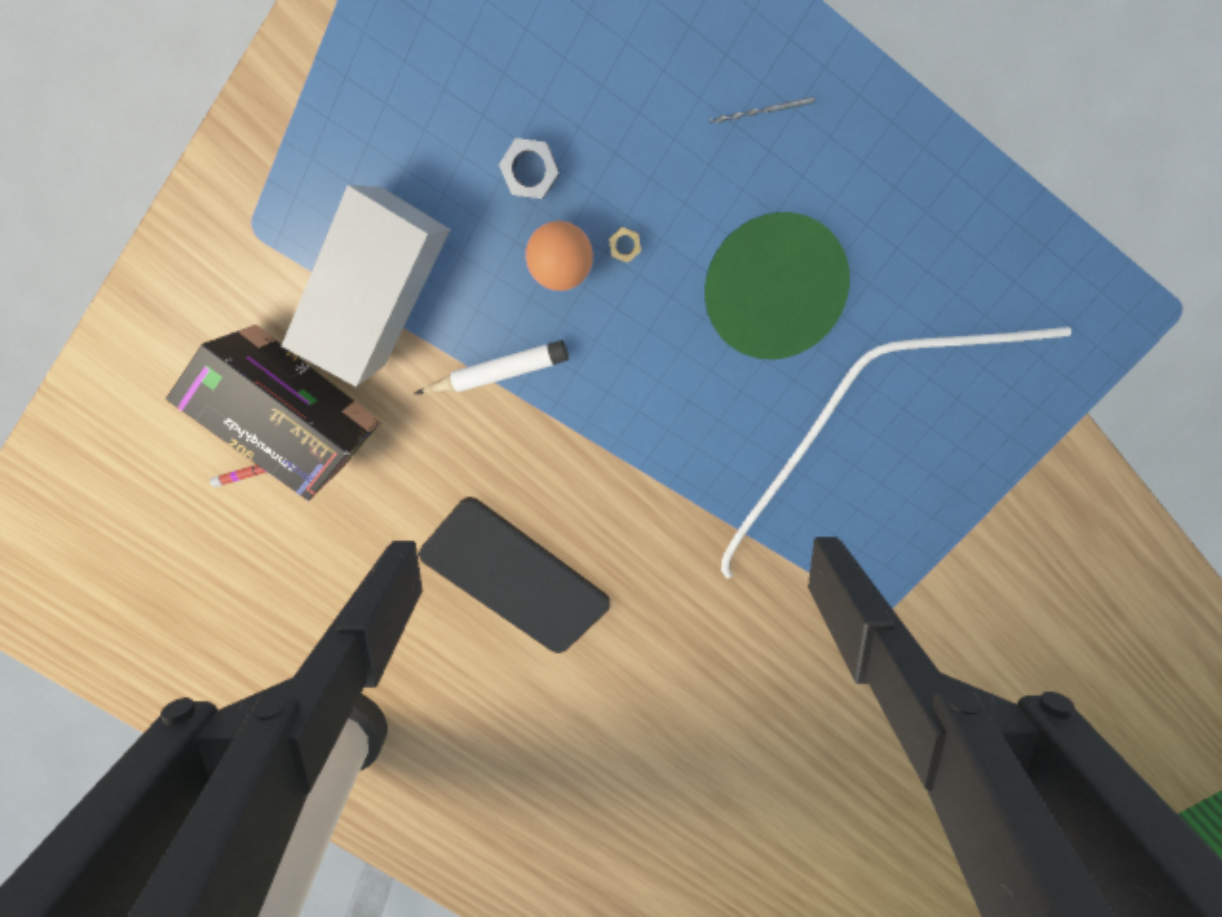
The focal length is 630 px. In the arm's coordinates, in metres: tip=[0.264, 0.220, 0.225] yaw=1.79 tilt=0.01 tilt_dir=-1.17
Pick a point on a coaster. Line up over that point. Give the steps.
Coaster: at (778, 285)
Going straight down, the gripper lands at: (618, 326)
Offset right in the image: about 0.108 m
Offset up in the image: about 0.027 m
Image right, in the arm's axes = (cos(yaw), sin(yaw)) = (cos(1.79), sin(1.79)) = (-0.217, 0.976)
Image up, in the arm's axes = (-sin(yaw), cos(yaw)) = (-0.976, -0.217)
Move = offset right * image right + offset up * image up = 0.108 * (-0.217, 0.976) + 0.027 * (-0.976, -0.217) = (-0.050, 0.100) m
New position = tip + move = (0.264, 0.220) + (-0.050, 0.100) = (0.214, 0.320) m
Distance to move = sqrt((-0.050)^2 + 0.100^2) = 0.112 m
Lined up to begin with (within 0.02 m)? 0.112 >= 0.02, so no
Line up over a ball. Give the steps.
Ball: at (560, 255)
Going straight down, the gripper lands at: (618, 326)
Offset right in the image: about -0.036 m
Offset up in the image: about 0.052 m
Image right, in the arm's axes = (cos(yaw), sin(yaw)) = (cos(1.79), sin(1.79)) = (-0.217, 0.976)
Image up, in the arm's axes = (-sin(yaw), cos(yaw)) = (-0.976, -0.217)
Move = offset right * image right + offset up * image up = -0.036 * (-0.217, 0.976) + 0.052 * (-0.976, -0.217) = (-0.043, -0.046) m
New position = tip + move = (0.264, 0.220) + (-0.043, -0.046) = (0.221, 0.174) m
Distance to move = sqrt((-0.043)^2 + (-0.046)^2) = 0.063 m
Lined up to begin with (within 0.02 m)? 0.063 >= 0.02, so no
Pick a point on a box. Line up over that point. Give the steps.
Box: at (272, 409)
Going straight down, the gripper lands at: (618, 326)
Offset right in the image: about -0.222 m
Offset up in the image: about -0.040 m
Image right, in the arm's axes = (cos(yaw), sin(yaw)) = (cos(1.79), sin(1.79)) = (-0.217, 0.976)
Image up, in the arm's axes = (-sin(yaw), cos(yaw)) = (-0.976, -0.217)
Move = offset right * image right + offset up * image up = -0.222 * (-0.217, 0.976) + (-0.040) * (-0.976, -0.217) = (0.087, -0.208) m
New position = tip + move = (0.264, 0.220) + (0.087, -0.208) = (0.351, 0.012) m
Distance to move = sqrt(0.087^2 + (-0.208)^2) = 0.225 m
Lined up to begin with (within 0.02 m)? 0.225 >= 0.02, so no
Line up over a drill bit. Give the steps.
Drill bit: at (766, 109)
Going straight down, the gripper lands at: (618, 326)
Offset right in the image: about 0.091 m
Offset up in the image: about 0.132 m
Image right, in the arm's axes = (cos(yaw), sin(yaw)) = (cos(1.79), sin(1.79)) = (-0.217, 0.976)
Image up, in the arm's axes = (-sin(yaw), cos(yaw)) = (-0.976, -0.217)
Move = offset right * image right + offset up * image up = 0.091 * (-0.217, 0.976) + 0.132 * (-0.976, -0.217) = (-0.149, 0.060) m
New position = tip + move = (0.264, 0.220) + (-0.149, 0.060) = (0.115, 0.280) m
Distance to move = sqrt((-0.149)^2 + 0.060^2) = 0.161 m
Lined up to begin with (within 0.02 m)? 0.161 >= 0.02, so no
